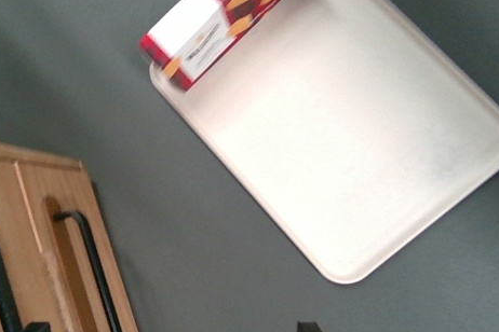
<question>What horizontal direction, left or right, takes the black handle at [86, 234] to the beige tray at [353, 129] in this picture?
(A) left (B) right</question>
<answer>B</answer>
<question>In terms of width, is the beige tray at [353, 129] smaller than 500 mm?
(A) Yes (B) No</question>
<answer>A</answer>
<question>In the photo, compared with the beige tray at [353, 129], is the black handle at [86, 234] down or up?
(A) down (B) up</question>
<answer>A</answer>
